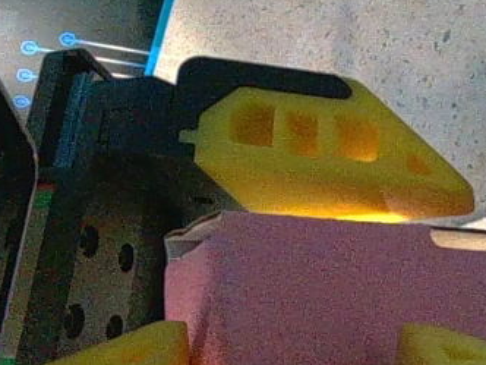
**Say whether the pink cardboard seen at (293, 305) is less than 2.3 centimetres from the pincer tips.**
Yes

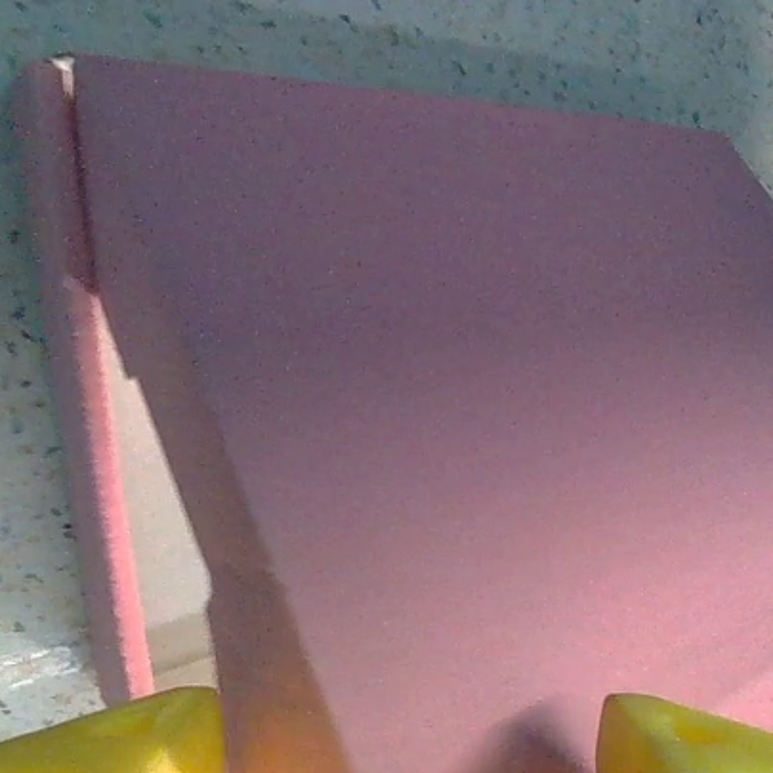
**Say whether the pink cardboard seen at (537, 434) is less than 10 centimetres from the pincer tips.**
Yes

